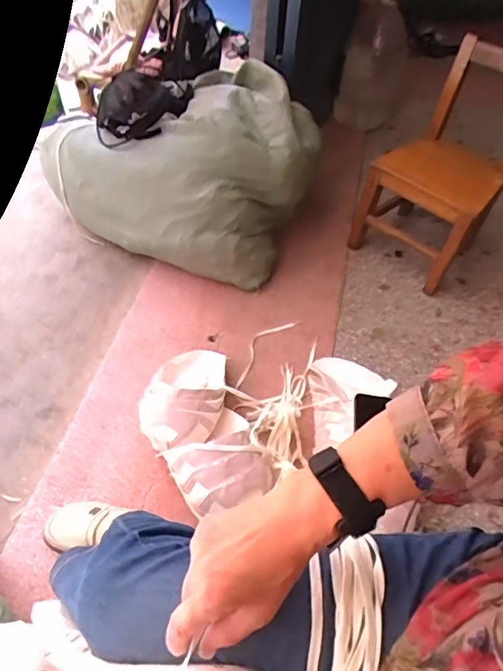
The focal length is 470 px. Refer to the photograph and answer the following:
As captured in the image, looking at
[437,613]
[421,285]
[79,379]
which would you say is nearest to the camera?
[437,613]

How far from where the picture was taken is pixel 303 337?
1166 millimetres

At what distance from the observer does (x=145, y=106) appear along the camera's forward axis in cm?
112.0

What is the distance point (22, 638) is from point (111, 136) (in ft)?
3.312

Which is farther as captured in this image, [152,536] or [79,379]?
[79,379]

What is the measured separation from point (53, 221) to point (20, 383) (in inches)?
23.74

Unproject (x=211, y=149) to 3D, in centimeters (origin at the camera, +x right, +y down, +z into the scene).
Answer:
(-8.9, -41.7, 105.7)

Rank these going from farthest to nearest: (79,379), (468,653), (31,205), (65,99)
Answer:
(65,99)
(31,205)
(79,379)
(468,653)

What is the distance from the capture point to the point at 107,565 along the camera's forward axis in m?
0.417

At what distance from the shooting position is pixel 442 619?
325 mm

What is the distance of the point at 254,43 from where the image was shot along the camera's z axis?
1.739 meters

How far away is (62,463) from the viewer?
0.925 m

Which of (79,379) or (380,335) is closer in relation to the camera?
(79,379)

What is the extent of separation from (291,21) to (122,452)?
1.011 metres

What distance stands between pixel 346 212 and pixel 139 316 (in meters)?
0.752

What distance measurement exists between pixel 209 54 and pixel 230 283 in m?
0.675

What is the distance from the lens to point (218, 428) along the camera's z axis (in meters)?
0.904

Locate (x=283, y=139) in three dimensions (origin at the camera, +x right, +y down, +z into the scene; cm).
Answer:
(7.2, -44.4, 106.8)

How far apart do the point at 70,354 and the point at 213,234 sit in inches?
17.08

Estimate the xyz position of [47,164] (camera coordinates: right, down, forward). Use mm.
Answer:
(-526, -441, 1215)

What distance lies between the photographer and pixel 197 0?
123.5cm

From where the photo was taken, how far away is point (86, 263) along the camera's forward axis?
4.277ft
